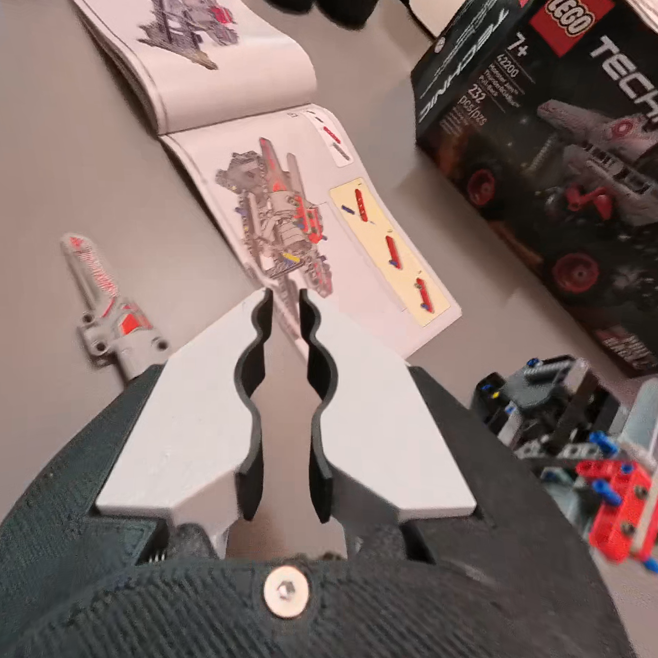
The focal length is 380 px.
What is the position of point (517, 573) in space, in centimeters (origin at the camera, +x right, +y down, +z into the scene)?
(2.7, 3.5, 5.9)

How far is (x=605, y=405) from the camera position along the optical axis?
21.1cm

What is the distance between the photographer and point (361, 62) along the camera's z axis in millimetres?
340

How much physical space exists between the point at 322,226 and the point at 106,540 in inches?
8.85

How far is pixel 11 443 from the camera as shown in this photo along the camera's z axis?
0.464 ft

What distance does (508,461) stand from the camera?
0.076 m

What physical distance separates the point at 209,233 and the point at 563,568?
20.9 cm

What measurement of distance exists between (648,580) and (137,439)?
1.123 feet

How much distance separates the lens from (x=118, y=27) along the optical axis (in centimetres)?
22.0

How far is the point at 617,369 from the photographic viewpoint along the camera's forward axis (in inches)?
13.44

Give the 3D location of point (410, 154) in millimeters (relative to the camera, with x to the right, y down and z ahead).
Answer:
(64, -144, 324)

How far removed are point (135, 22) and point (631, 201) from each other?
339 millimetres

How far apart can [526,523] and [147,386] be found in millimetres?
77

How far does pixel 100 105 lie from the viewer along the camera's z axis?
21.0cm

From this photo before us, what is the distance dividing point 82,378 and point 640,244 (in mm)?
348

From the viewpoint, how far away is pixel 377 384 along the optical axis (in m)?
0.091

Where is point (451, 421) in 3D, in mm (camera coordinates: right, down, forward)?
(25, 19, 83)

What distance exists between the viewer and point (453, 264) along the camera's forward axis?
29.9 cm
